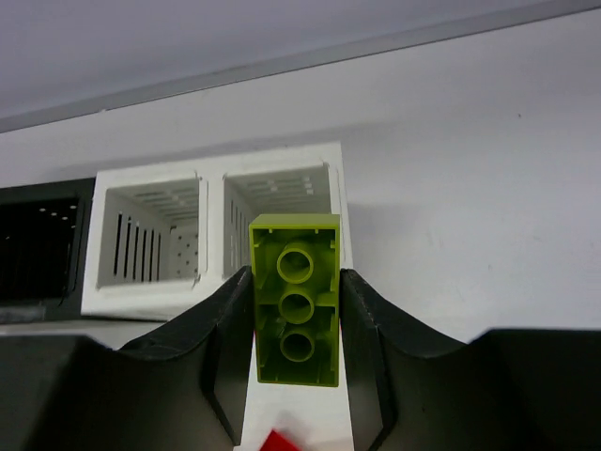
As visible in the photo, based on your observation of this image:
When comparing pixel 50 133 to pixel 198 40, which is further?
pixel 50 133

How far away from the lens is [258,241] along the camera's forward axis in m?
0.132

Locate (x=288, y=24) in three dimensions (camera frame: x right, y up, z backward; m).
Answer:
(-0.009, 0.221, -0.408)

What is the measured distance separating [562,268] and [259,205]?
0.926 feet

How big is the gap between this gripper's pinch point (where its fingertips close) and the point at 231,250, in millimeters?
125

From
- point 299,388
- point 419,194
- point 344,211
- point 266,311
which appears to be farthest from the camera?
point 419,194

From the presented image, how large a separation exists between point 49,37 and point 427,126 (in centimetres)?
40.7

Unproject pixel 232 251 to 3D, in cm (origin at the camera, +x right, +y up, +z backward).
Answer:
(-4.7, -2.0, -26.7)

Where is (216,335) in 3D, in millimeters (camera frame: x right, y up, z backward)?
(-18, -25, -82)

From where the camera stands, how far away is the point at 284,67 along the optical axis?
0.444 m

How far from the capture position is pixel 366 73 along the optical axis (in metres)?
0.421

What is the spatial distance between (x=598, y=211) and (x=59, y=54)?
0.577m

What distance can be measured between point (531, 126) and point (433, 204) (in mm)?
134

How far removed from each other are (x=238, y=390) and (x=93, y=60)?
44.7 centimetres

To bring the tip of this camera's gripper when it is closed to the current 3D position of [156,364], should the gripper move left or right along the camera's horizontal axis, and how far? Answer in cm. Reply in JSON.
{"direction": "left", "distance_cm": 1.9}

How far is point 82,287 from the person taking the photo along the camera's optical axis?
0.256 m

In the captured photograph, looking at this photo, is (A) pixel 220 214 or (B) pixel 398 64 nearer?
(A) pixel 220 214

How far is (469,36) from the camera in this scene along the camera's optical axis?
416 mm

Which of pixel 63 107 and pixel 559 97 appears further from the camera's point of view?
pixel 63 107

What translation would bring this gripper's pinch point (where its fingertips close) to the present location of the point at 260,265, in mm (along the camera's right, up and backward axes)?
(-13, 6, 15)

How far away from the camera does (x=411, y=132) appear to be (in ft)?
1.289

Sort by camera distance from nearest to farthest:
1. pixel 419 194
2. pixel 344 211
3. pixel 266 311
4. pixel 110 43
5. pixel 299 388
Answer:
pixel 266 311 < pixel 344 211 < pixel 299 388 < pixel 419 194 < pixel 110 43

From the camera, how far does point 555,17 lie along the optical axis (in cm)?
41.4

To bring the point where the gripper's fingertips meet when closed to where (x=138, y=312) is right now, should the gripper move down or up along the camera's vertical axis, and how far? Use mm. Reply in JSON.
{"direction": "down", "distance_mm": 42}

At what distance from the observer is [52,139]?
45.7cm

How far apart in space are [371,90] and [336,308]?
0.341 metres

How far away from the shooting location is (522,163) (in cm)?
36.8
